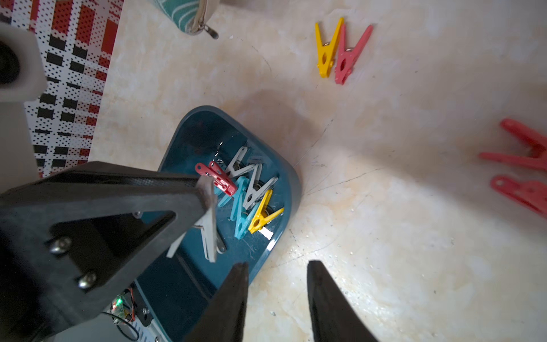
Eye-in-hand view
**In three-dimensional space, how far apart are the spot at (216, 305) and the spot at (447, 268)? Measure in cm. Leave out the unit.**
20.0

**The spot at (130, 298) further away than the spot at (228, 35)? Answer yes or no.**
Yes.

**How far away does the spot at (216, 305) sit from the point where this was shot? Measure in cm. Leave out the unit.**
6.8

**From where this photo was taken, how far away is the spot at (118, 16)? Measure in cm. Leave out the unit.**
43.9

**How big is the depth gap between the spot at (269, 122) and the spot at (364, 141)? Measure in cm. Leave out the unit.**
4.7

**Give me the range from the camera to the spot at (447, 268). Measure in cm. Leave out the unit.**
16.5

